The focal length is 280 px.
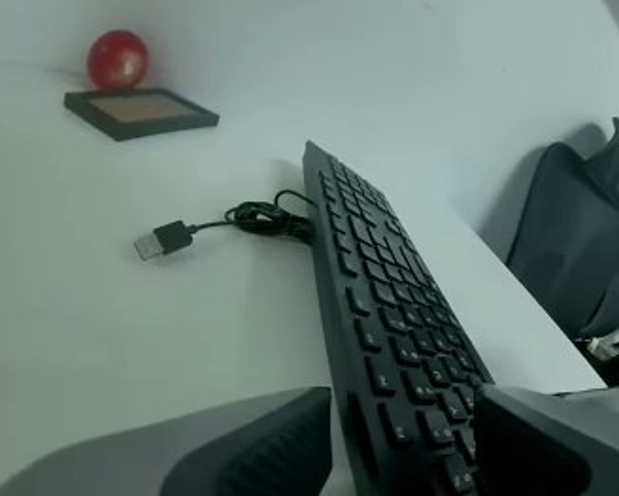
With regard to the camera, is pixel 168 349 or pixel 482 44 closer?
pixel 168 349

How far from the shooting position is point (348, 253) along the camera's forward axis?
150 mm

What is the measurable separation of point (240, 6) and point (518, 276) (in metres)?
0.805

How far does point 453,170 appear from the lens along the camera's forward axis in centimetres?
52.8

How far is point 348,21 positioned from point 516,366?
506 mm

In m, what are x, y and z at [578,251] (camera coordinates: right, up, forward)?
(0.722, -0.009, 0.550)

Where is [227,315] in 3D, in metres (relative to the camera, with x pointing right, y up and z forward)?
(-0.049, -0.039, 0.173)

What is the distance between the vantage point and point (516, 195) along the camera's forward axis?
0.573 meters

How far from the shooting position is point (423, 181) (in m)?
0.543

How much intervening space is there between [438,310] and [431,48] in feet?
1.511

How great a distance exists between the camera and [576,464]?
3.2 centimetres

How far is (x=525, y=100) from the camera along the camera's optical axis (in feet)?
1.425

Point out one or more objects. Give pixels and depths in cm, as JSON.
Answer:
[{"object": "keyboard", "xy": [384, 319], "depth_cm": 12.5}]

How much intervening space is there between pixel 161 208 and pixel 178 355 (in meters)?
0.137

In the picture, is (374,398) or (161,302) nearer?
(374,398)

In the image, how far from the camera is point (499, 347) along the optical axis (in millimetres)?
218

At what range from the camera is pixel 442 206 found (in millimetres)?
546

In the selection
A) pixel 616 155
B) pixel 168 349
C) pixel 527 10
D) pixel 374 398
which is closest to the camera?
pixel 374 398
